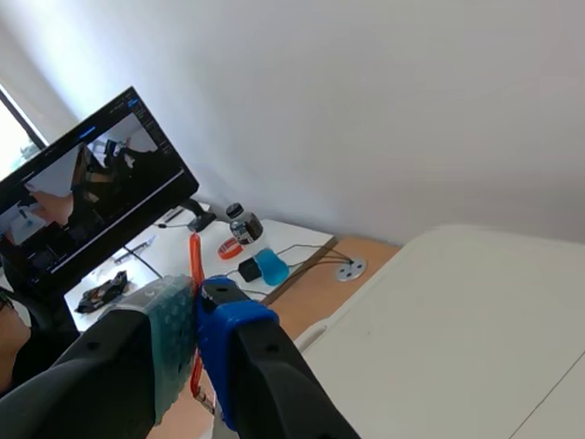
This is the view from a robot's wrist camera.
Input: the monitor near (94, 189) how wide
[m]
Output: 0.360 meters
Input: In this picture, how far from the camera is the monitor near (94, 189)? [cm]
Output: 142.6 centimeters
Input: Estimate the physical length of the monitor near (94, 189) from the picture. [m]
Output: 0.609 meters
